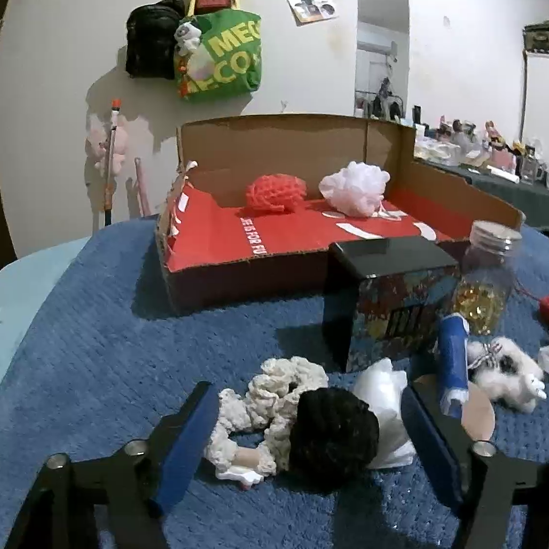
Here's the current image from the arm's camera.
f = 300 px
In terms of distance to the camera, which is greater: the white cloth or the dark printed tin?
dark printed tin

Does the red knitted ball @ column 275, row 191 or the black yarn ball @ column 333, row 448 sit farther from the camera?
red knitted ball

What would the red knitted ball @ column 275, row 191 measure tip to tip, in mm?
80

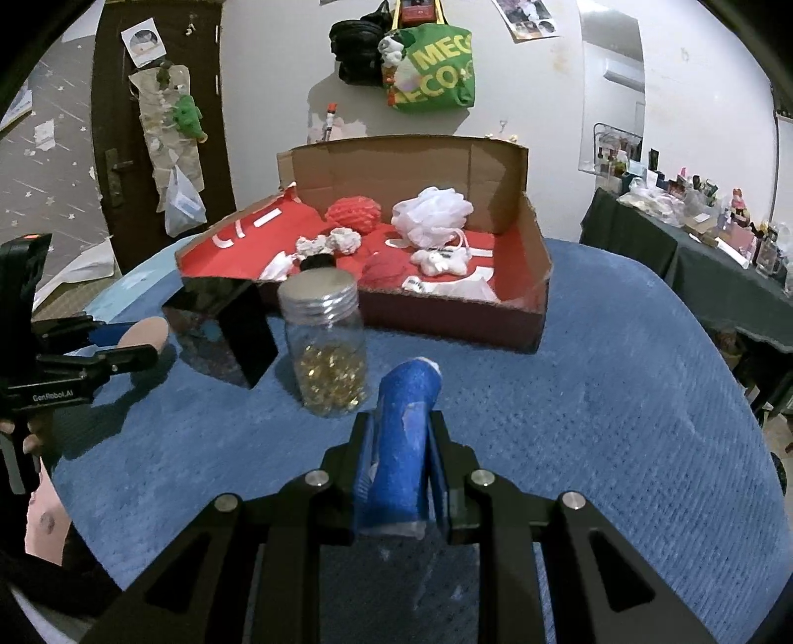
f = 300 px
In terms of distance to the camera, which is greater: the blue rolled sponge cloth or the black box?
black box

